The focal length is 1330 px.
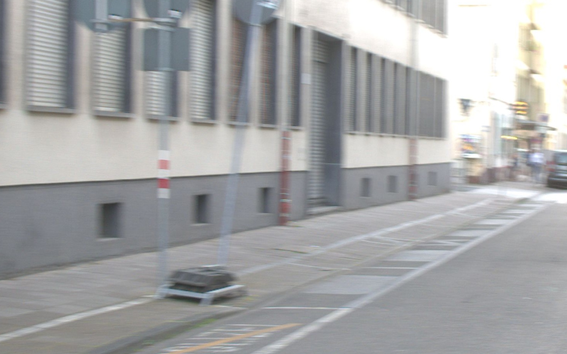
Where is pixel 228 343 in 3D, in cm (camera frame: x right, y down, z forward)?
(-44, 130, 1042)

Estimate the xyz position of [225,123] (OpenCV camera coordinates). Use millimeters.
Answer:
(-918, -828, 20784)

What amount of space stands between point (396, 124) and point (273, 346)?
2505 cm

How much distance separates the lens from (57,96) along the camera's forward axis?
50.0ft

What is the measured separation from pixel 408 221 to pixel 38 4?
1475 cm

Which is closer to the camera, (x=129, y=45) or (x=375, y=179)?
(x=129, y=45)

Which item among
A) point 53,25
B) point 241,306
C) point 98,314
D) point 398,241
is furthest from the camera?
point 398,241

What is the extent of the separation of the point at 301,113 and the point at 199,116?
253 inches

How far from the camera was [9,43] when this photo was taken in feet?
45.4

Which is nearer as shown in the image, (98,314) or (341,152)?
(98,314)

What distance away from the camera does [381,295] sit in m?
14.1

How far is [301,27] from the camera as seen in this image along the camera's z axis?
24613 millimetres

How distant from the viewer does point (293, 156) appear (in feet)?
81.1

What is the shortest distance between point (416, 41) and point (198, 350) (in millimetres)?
28132

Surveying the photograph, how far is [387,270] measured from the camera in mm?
16973

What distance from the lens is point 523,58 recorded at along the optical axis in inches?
2748

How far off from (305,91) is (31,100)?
12392 mm

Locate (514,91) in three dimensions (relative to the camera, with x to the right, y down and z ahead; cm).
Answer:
(1135, -416, 6505)

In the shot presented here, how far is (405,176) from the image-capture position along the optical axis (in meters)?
36.5

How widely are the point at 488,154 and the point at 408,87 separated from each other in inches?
920

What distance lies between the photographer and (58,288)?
1309 centimetres

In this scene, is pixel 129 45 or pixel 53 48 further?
pixel 129 45

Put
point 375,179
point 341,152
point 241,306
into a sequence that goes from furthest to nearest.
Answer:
1. point 375,179
2. point 341,152
3. point 241,306
